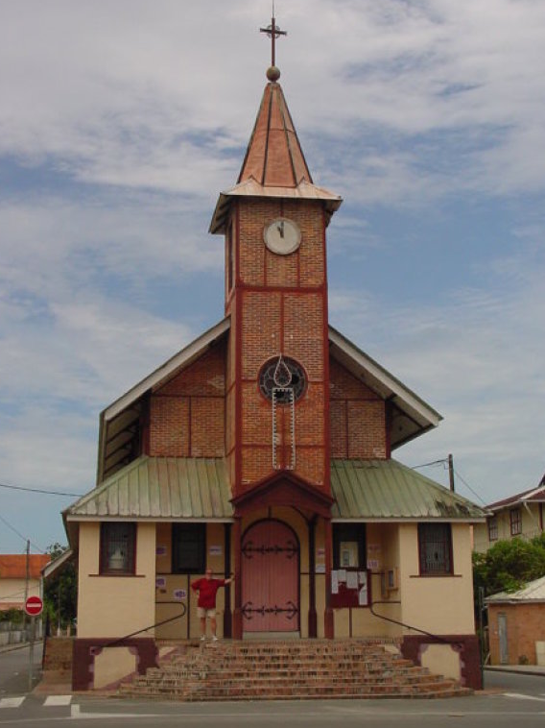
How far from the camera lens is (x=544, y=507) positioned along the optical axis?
54.3 meters

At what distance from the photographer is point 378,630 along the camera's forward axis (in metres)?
27.0

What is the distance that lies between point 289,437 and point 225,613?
444 centimetres

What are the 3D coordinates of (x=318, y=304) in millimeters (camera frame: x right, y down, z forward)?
(1117, -1447, 27026)

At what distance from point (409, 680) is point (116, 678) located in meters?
6.56

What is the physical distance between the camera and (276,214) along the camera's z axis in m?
27.5

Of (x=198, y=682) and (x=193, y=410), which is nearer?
(x=198, y=682)

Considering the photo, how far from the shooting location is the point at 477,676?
2561 cm

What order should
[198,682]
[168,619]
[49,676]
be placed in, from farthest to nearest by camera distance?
[49,676], [168,619], [198,682]

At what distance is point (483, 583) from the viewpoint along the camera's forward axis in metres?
43.0

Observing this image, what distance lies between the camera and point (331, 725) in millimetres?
15932

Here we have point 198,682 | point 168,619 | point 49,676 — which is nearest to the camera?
point 198,682

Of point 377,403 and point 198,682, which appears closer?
point 198,682

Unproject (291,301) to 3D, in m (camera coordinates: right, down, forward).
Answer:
(0.46, -1.54, 26.94)

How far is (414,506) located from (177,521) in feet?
18.8

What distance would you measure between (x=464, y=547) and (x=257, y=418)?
19.5ft

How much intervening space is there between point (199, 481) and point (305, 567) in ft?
10.9

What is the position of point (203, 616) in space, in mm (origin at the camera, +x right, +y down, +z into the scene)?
(-1507, 5534, 24320)

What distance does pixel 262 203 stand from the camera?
90.1 ft

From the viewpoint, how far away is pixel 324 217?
27.9 metres

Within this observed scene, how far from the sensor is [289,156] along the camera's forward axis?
94.2 feet

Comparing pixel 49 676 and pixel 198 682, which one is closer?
pixel 198 682

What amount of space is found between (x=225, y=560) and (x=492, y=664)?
51.9 ft
